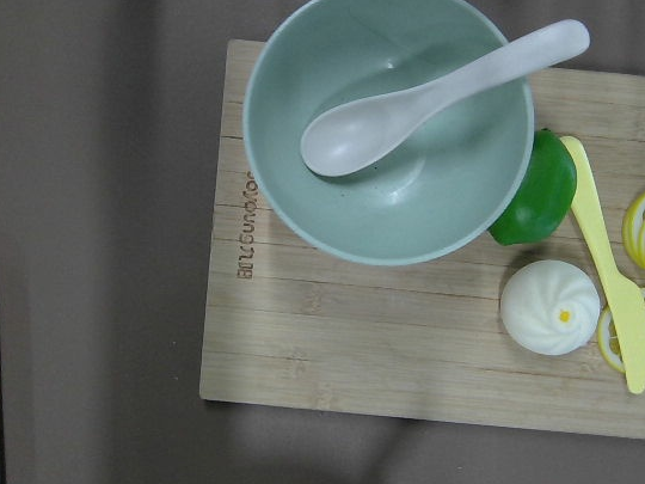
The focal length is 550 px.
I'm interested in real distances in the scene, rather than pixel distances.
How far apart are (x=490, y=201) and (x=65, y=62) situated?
0.978ft

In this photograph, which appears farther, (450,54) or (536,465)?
(536,465)

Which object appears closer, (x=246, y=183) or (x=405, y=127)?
(x=405, y=127)

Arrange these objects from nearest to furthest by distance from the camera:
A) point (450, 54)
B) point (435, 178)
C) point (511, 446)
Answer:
point (450, 54) → point (435, 178) → point (511, 446)

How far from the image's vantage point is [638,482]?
380mm

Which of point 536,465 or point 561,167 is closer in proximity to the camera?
point 561,167

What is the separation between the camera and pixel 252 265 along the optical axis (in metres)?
0.365

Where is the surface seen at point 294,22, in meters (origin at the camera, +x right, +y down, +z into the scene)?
(-0.013, -0.103, 0.256)

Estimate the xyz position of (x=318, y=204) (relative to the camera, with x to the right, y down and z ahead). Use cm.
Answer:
(-0.2, -1.9, 29.0)

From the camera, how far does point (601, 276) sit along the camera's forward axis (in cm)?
35.6

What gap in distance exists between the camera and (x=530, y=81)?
35.4cm

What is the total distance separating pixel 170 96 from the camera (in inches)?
14.73

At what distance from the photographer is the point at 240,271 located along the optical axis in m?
0.365

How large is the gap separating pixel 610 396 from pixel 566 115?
0.617 feet

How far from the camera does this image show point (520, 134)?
0.844 ft

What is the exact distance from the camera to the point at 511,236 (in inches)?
12.71

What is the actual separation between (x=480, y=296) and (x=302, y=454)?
164mm

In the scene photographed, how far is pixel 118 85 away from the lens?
37.5 cm

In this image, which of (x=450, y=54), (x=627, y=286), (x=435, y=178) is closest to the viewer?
(x=450, y=54)

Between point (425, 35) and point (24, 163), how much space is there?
28.2 cm

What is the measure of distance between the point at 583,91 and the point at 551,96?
2.1cm

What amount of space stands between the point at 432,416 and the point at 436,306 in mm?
74

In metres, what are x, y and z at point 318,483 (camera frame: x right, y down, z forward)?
(-0.003, 0.167, 0.389)
